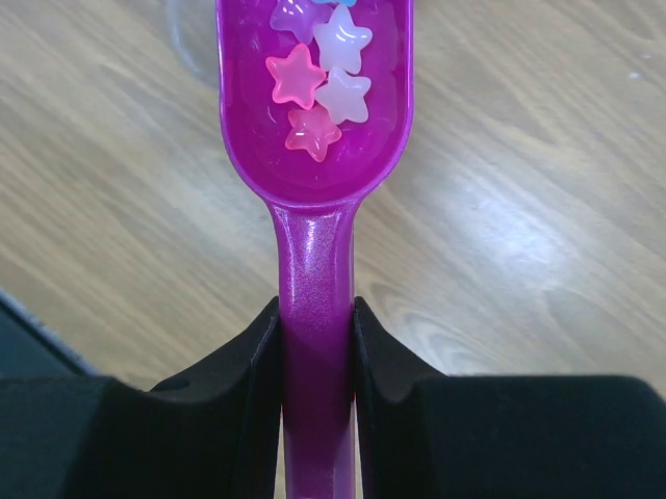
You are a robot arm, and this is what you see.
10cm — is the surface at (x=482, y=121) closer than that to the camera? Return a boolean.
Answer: false
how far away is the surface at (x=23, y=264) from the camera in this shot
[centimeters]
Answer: 29.5
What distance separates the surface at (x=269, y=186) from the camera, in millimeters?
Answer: 114
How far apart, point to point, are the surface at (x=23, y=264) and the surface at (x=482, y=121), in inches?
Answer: 13.0
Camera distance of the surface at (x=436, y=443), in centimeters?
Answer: 3.8
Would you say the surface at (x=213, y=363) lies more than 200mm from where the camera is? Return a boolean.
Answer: false
